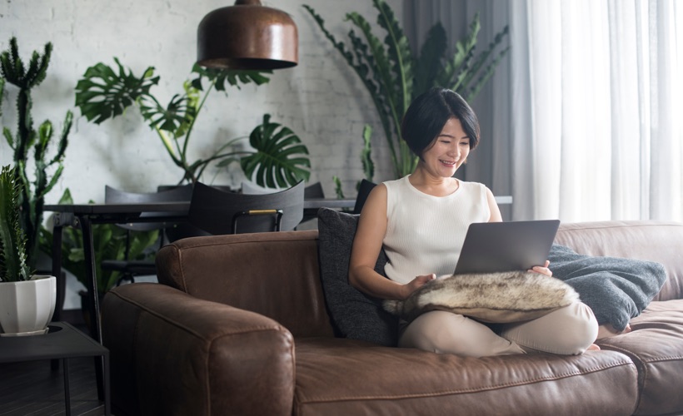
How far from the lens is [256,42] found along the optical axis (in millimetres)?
3191

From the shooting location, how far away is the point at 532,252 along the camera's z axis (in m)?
2.04

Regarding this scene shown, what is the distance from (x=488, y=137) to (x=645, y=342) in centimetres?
323

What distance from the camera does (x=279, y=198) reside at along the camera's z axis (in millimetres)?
3223

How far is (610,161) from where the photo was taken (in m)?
4.27

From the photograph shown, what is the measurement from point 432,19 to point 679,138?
228 cm

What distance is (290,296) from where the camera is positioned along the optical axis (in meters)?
2.25

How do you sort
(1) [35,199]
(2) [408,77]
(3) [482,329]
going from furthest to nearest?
(2) [408,77] → (1) [35,199] → (3) [482,329]

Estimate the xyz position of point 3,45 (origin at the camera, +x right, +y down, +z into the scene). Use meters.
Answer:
(-1.98, -0.95, 4.66)

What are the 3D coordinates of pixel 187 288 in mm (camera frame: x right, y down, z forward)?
(-413, 216, 2141)

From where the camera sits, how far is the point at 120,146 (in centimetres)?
500

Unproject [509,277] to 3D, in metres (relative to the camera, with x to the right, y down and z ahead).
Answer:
(0.41, 0.17, 1.94)

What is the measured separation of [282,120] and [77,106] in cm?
144

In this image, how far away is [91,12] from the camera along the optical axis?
491 cm

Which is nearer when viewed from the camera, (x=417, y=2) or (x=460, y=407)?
(x=460, y=407)

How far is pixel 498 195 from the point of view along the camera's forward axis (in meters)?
5.10

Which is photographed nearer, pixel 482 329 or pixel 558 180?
pixel 482 329

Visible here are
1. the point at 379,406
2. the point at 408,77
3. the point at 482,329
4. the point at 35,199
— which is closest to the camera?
the point at 379,406

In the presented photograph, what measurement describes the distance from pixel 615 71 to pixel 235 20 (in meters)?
2.08

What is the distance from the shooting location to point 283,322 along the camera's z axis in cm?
222

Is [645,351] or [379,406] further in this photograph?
[645,351]

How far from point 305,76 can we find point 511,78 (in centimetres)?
149

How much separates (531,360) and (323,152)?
12.7ft
